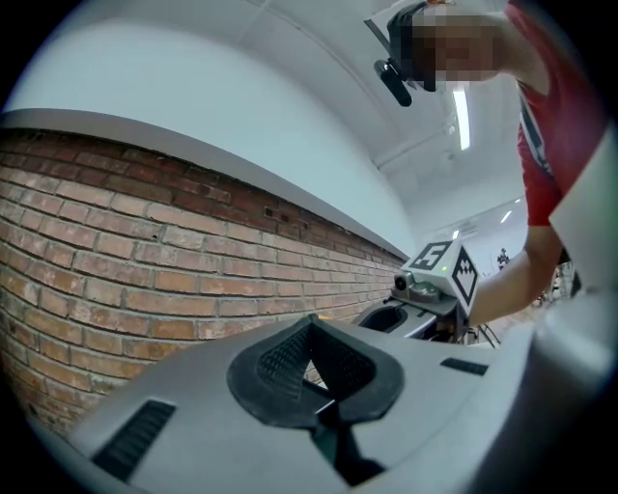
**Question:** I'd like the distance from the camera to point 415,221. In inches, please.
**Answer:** 111.7 inches

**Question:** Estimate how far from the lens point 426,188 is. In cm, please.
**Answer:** 275.2 centimeters

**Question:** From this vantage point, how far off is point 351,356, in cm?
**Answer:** 6.2 centimeters

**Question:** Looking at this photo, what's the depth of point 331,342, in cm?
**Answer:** 7.8 centimeters

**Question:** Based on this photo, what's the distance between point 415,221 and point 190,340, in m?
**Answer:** 3.801 meters

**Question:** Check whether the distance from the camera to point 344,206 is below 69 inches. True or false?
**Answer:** True

